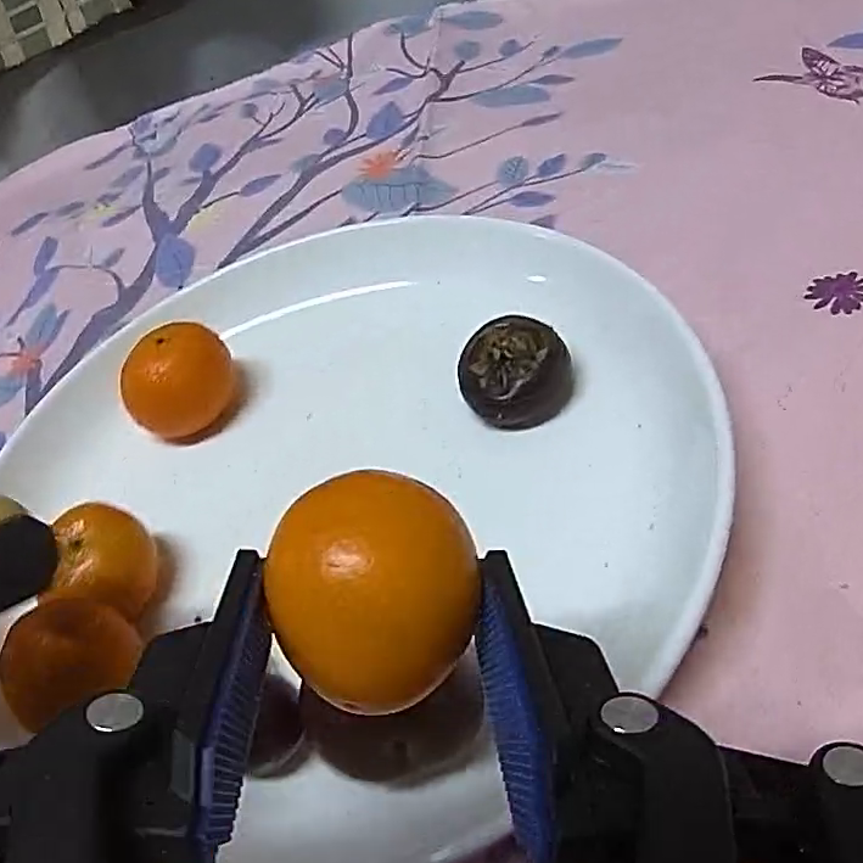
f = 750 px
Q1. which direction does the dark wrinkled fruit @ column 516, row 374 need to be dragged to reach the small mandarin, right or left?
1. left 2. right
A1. 1

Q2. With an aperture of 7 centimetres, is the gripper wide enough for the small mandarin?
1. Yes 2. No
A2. 1

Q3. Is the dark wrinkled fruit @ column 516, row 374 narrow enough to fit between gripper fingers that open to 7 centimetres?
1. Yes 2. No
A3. 1

